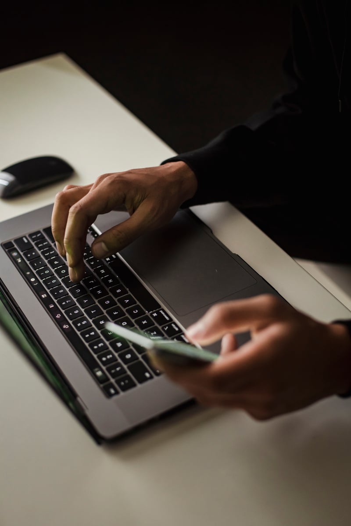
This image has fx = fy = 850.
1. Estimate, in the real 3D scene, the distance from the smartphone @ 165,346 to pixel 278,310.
About 4.7 in.
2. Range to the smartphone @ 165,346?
It's 29.8 in away.
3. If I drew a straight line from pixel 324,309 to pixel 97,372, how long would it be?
I get 10.3 in.
